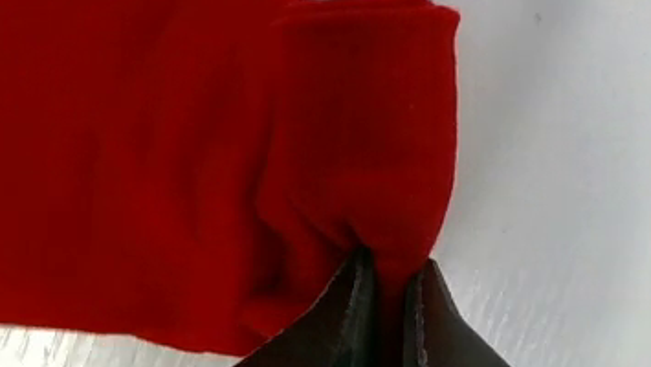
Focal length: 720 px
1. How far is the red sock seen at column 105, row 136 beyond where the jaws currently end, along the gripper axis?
Approx. 0.6 in.
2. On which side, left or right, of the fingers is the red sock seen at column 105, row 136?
Left, no doubt.
